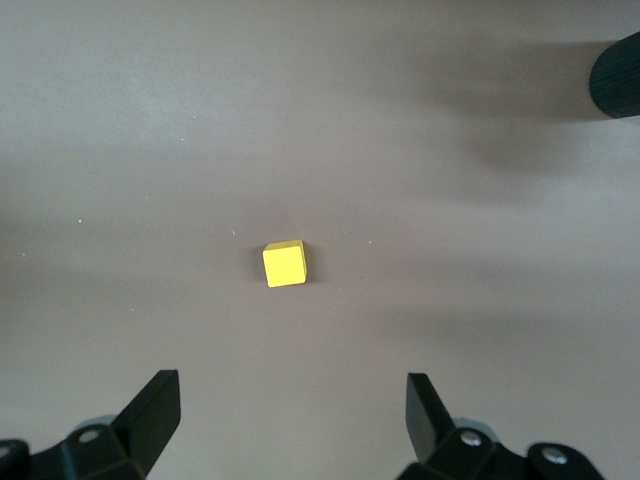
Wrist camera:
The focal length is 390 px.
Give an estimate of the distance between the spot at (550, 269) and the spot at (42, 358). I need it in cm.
76.7 centimetres
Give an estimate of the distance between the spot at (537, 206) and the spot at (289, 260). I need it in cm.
34.4 centimetres
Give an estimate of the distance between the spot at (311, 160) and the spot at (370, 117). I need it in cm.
9.6 centimetres
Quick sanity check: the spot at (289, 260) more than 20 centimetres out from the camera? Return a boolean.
true
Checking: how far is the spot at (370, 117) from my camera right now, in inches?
20.0 inches
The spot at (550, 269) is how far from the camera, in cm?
54.0 centimetres
